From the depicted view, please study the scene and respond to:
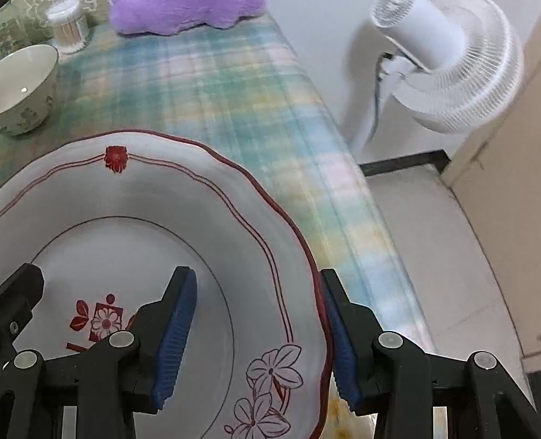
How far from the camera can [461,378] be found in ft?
0.219

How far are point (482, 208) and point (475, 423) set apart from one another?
1257 millimetres

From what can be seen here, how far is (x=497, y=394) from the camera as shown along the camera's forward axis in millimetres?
55

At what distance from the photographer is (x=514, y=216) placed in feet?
2.971

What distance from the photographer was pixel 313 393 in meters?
0.088

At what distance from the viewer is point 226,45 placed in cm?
38.9

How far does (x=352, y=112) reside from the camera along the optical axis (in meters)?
0.820

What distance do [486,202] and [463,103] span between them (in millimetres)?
789

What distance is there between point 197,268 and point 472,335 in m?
1.175

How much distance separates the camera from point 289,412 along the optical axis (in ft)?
0.292

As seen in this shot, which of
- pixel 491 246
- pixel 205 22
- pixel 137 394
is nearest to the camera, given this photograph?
pixel 137 394

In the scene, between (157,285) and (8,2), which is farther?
(8,2)

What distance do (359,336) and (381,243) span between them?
20.6 cm

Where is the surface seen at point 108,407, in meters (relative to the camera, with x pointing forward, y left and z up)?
(0.054, 0.032, -0.040)

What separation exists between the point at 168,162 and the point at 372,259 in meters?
0.198

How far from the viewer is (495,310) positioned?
0.986 metres

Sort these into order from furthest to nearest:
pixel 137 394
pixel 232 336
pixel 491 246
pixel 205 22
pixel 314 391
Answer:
pixel 491 246, pixel 205 22, pixel 232 336, pixel 314 391, pixel 137 394

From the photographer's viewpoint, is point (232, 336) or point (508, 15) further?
point (508, 15)

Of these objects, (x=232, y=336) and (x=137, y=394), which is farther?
(x=232, y=336)

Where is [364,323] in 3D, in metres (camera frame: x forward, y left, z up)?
(0.087, -0.026, -0.030)

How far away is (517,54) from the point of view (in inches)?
14.43

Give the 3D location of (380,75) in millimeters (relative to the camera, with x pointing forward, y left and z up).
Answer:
(515, -197, 249)

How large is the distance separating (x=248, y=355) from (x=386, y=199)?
45.30 inches
